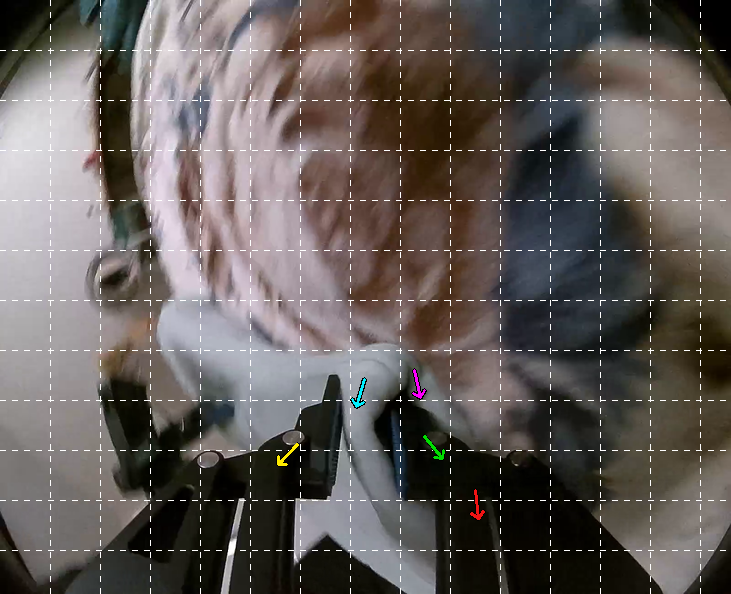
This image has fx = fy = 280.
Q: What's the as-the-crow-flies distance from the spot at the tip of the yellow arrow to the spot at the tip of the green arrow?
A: Straight line: 1.7 inches.
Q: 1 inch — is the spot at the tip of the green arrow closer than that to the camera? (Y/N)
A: N
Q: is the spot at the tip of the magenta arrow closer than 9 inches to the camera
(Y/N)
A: Y
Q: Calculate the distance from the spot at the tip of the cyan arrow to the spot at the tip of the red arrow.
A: 2.2 inches
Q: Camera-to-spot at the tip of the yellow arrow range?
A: 2.5 inches.
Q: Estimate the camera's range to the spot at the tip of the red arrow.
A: 1.7 inches or so.
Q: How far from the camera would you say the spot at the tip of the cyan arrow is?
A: 3.7 inches or so.
